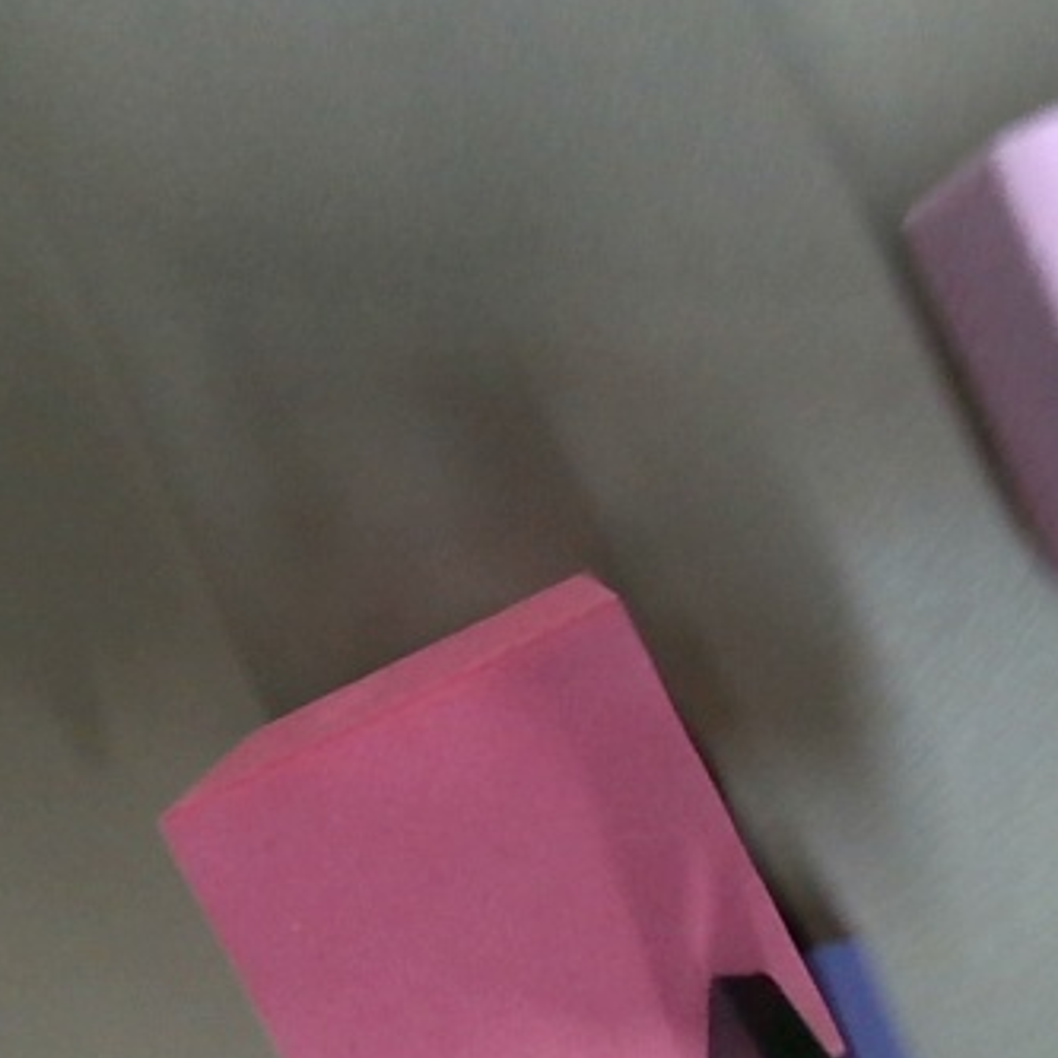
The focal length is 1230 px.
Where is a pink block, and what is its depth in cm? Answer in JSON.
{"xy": [474, 878], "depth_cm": 14.5}
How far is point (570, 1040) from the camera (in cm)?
14.4
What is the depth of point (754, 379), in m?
0.187
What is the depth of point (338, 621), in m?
0.203
